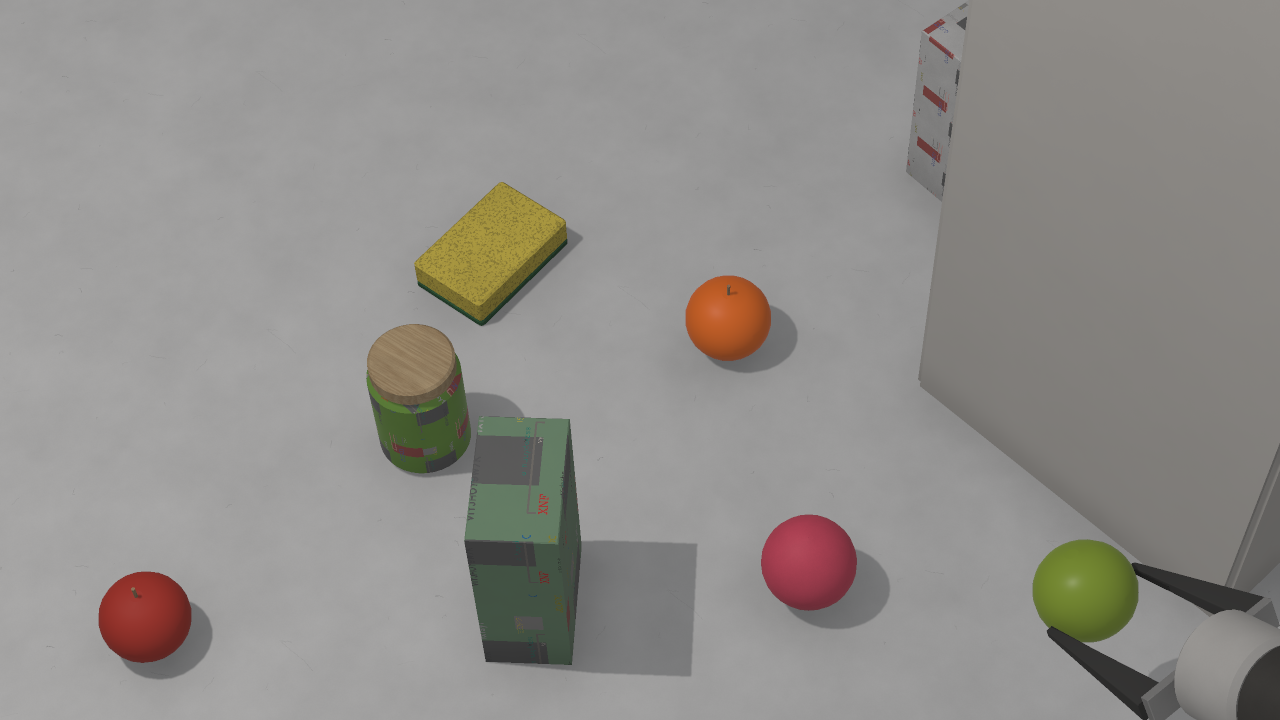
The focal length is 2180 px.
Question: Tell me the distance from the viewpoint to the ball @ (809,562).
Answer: Maybe 1.49 meters.

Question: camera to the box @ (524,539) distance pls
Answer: 1.38 meters.

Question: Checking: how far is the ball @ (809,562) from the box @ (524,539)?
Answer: I get 0.22 meters.

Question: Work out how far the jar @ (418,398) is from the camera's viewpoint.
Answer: The jar @ (418,398) sits about 1.53 meters away.

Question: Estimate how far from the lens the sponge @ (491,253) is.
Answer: 1.69 meters.

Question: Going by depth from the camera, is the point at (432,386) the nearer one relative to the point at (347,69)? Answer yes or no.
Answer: yes

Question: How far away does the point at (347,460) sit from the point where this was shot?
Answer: It's roughly 1.62 meters from the lens.

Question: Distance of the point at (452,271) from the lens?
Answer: 1.68 meters from the camera.

